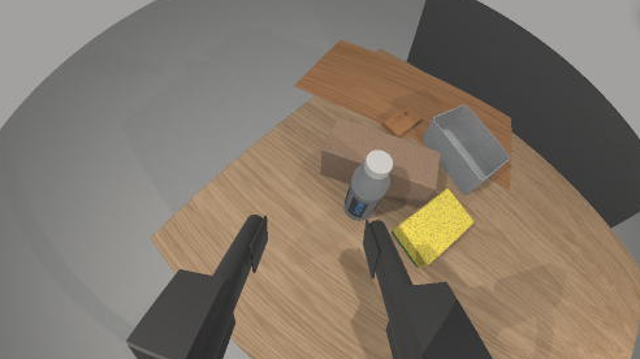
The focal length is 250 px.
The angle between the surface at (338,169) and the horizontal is 90 degrees.
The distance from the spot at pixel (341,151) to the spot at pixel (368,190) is 8 cm.
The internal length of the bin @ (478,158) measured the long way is 14 cm.
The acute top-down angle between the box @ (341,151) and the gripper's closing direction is 19 degrees.
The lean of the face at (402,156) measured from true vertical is 90 degrees.
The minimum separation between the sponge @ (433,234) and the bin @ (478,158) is 5 cm.
